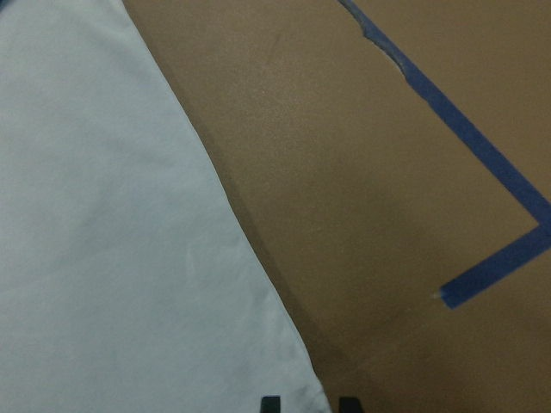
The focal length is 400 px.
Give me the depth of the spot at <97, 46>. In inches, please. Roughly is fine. Close to 11 inches.
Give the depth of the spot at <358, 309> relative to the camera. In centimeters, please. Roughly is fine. The depth is 18 centimeters.
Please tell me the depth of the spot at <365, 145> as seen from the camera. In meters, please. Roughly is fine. 0.21 meters or so.
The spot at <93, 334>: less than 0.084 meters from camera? No.
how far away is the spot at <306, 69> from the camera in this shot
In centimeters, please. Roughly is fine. It's roughly 23 centimeters from the lens.
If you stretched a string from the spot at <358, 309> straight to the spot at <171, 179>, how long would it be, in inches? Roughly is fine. It's about 5 inches.
